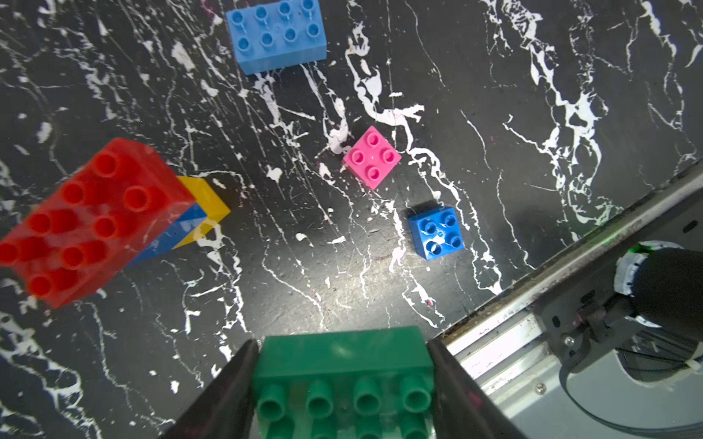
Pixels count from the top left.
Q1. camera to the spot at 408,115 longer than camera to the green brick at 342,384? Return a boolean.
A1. true

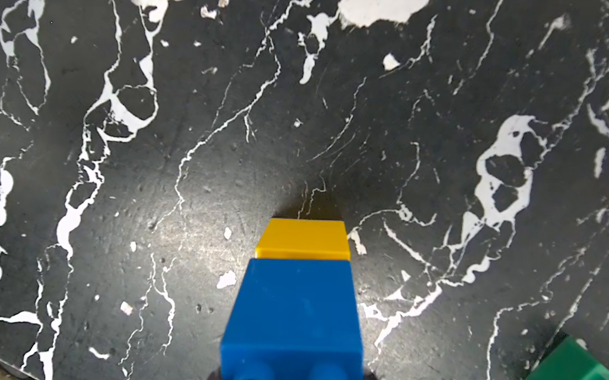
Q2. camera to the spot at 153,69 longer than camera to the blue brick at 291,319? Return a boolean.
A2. true

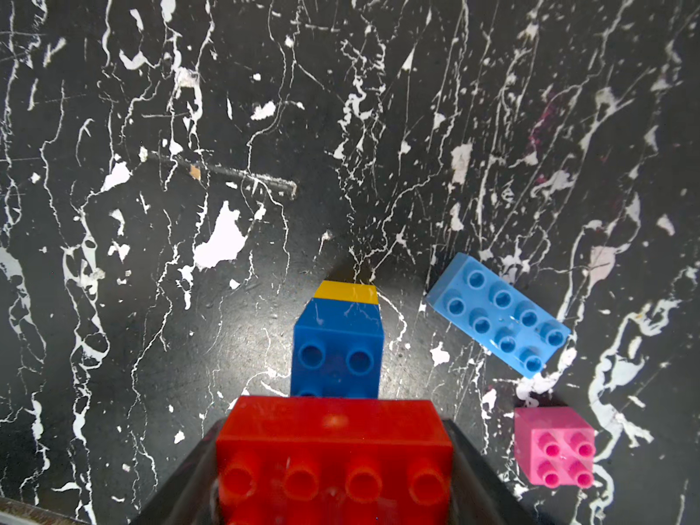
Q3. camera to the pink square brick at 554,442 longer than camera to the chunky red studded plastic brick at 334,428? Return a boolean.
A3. true

